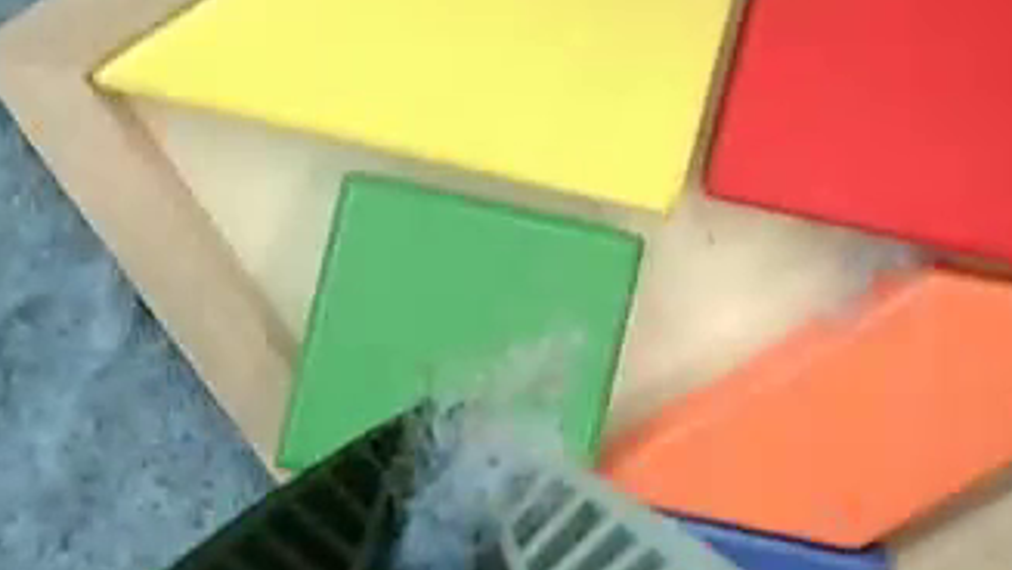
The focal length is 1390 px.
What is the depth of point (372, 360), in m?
0.162
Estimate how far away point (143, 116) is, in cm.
16.3
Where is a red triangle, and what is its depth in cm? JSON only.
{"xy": [942, 82], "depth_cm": 15.2}
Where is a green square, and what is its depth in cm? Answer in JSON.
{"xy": [441, 283], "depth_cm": 16.0}
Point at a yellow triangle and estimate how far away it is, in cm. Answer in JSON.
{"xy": [509, 13], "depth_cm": 15.3}
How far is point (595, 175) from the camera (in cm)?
15.6
